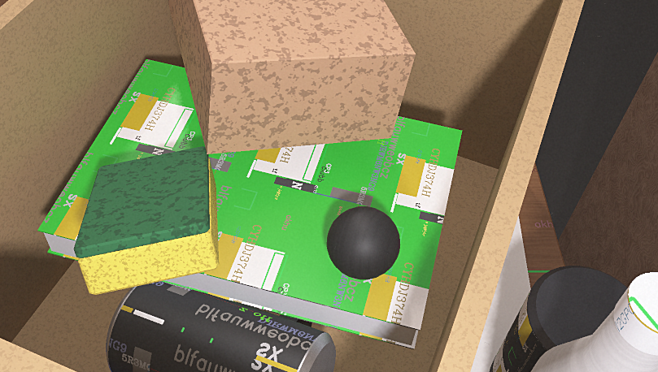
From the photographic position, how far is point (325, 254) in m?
0.435

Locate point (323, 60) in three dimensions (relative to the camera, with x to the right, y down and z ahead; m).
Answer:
(-0.003, -0.069, 0.405)

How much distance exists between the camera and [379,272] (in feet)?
1.330

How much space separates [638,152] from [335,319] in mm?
652

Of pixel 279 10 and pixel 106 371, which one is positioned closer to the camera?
pixel 279 10

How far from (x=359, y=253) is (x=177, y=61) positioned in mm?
294

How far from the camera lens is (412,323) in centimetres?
40.9

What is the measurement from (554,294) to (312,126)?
17.7cm

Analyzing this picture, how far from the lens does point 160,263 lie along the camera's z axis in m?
0.359

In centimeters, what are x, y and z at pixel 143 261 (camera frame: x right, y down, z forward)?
(-8.9, 3.7, 35.7)

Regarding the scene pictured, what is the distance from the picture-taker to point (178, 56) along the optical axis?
2.007 feet

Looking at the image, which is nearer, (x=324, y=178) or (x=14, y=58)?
(x=14, y=58)

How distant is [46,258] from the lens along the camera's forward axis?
0.525 metres

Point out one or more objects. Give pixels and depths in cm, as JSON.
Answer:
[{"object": "sponge", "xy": [150, 222], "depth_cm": 36.3}, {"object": "ball", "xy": [363, 243], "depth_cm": 39.6}, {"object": "can", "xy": [210, 339], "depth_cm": 41.0}, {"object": "box", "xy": [290, 65], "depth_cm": 40.1}]

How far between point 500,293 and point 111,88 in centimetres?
32.9

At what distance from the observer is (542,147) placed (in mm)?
1518

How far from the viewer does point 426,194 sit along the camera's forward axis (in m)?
0.466

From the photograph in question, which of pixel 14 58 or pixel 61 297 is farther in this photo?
pixel 61 297
